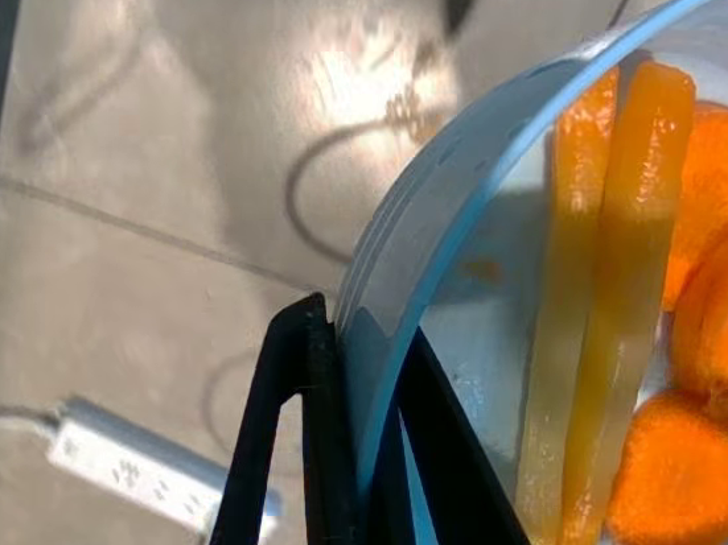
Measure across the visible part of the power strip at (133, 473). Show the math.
Physical size ≈ 6.3 cm
Opposite edges: (123, 496), (153, 433)
Size in pixels = sqrt((153 - 123)^2 + (496 - 433)^2) = 70 px
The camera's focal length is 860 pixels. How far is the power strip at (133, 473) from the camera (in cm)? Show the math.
Distance from the camera = focal length * physical size / size in pixels = 860 * 6.3 / 70 = 77.4 cm
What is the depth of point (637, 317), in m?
0.12
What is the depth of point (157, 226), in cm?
66.1
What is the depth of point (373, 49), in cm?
57.5
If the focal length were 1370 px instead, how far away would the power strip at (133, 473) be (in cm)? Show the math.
Distance from the camera = focal length * physical size / size in pixels = 1370 * 6.3 / 70 = 123.3 cm
